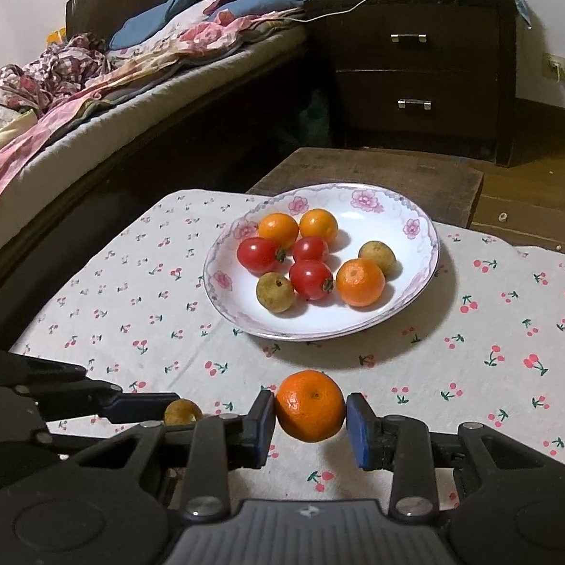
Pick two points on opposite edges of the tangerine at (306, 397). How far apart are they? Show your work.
Actual size ~ 3.0 cm
Endpoints: (297, 372), (322, 440)
Size in pixels = sqrt((322 - 297)**2 + (440 - 372)**2) = 72 px
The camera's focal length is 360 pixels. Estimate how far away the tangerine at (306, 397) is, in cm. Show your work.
Depth = focal length * actual size / size in pixels = 360 * 3.0 / 72 = 15.0 cm
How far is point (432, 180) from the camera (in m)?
0.39
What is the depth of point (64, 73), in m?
0.73
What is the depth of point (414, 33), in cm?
66.4
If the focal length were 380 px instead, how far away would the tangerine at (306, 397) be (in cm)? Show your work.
Depth = focal length * actual size / size in pixels = 380 * 3.0 / 72 = 15.8 cm
